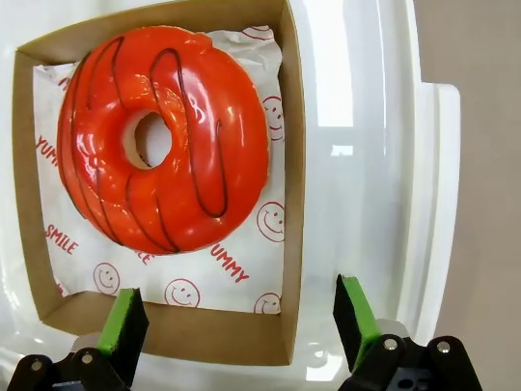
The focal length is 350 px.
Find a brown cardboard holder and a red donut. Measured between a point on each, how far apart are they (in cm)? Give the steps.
Brown cardboard holder: pixel (206, 335), depth ≈ 15.3 cm
Red donut: pixel (178, 205), depth ≈ 12.4 cm
Difference across the image ≈ 6.2 cm
Depth difference = 15.3 − 12.4 = 2.9 cm
Straight-line distance = √(difference across the image² + depth difference²) = √(6.2² + 2.9²) = 6.8 cm
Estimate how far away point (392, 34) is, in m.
0.125
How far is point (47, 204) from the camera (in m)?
0.169
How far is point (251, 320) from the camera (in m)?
0.158
